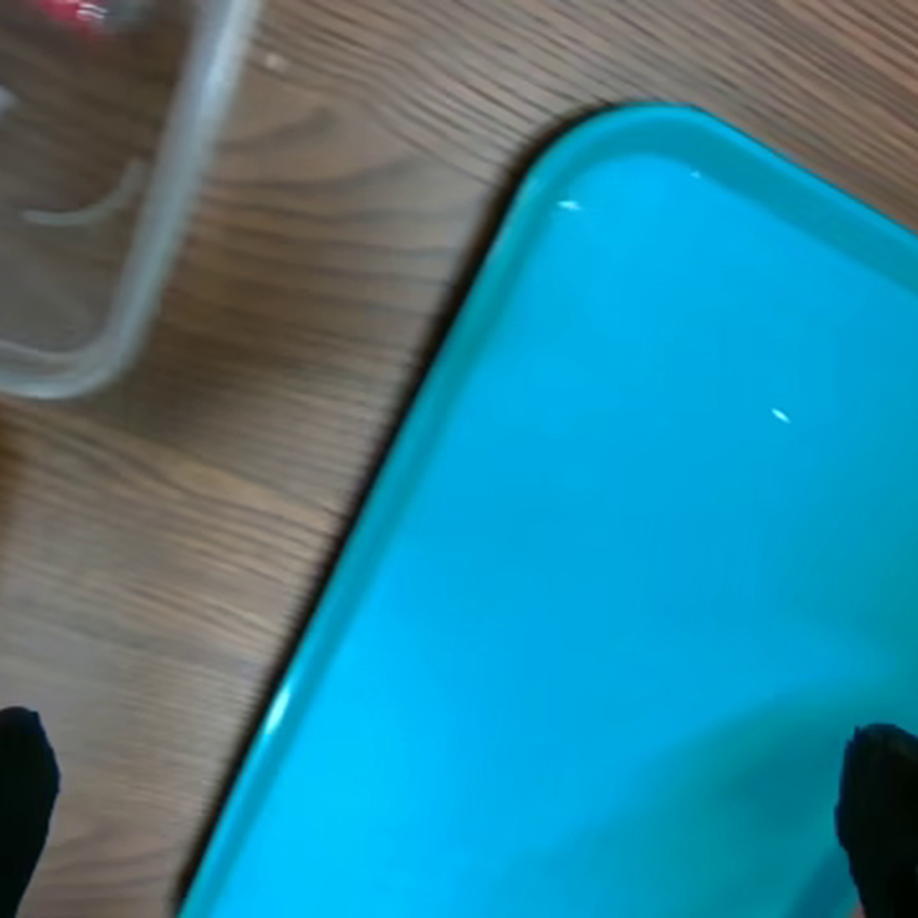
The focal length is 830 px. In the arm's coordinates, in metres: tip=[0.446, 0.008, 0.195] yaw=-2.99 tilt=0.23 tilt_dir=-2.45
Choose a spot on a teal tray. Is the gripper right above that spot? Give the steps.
Teal tray: pixel (779, 475)
Where the gripper would land: (334, 363)
Error right in the image ≈ 0.169 m
Error up in the image ≈ -0.048 m
Image right, in the arm's axes = (cos(yaw), sin(yaw)) = (cos(-2.99), sin(-2.99)) = (-0.989, -0.151)
Image up, in the arm's axes = (-sin(yaw), cos(yaw)) = (0.151, -0.989)
Move = error right * image right + error up * image up = 0.169 * (-0.989, -0.151) + (-0.048) * (0.151, -0.989) = (-0.174, 0.022) m
Goal = tip + move = (0.446, 0.008) + (-0.174, 0.022) = (0.272, 0.030) m
Length of the move = sqrt((-0.174)^2 + 0.022^2) = 0.175 m
Lined up (within 0.02 m)? 0.175 >= 0.02, so no
